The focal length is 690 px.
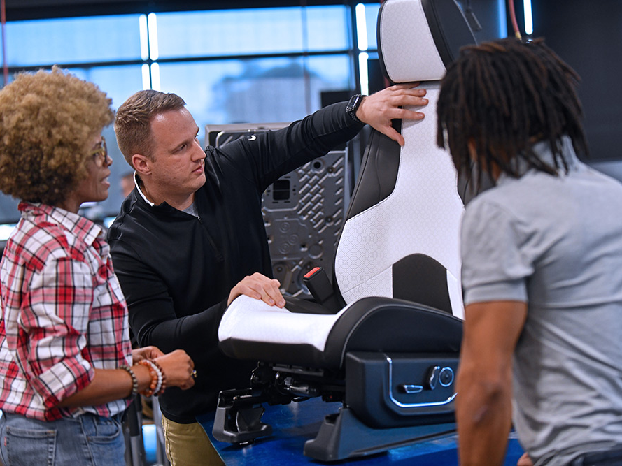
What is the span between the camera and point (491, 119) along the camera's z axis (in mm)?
818

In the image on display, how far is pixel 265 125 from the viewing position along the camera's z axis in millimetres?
2313

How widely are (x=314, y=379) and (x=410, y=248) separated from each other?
0.56 meters

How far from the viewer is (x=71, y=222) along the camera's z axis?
1.05 m

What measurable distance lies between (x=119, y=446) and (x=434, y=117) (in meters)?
1.05

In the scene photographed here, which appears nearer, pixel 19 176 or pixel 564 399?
pixel 564 399

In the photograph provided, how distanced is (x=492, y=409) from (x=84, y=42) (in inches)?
275

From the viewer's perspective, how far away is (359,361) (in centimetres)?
114

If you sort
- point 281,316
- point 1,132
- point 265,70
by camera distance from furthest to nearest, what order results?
point 265,70 > point 281,316 > point 1,132

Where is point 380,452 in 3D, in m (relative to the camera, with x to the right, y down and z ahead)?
(0.12, 0.39, 1.24)

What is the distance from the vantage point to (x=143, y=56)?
7.00 metres

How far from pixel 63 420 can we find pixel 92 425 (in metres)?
0.04

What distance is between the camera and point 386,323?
3.94ft

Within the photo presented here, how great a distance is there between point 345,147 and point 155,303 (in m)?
1.02

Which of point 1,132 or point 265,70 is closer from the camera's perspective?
point 1,132

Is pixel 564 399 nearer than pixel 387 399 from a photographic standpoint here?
Yes

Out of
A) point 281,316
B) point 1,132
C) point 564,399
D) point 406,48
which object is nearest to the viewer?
point 564,399

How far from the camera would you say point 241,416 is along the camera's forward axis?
54.0 inches

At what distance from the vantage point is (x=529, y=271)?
2.47ft

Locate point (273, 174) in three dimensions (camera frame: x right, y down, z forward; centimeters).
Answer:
(-10, -16, 189)

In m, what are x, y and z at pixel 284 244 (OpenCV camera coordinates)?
(-0.09, 0.04, 2.28)

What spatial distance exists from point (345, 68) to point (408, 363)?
641cm

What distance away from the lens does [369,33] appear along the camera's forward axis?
23.8 feet
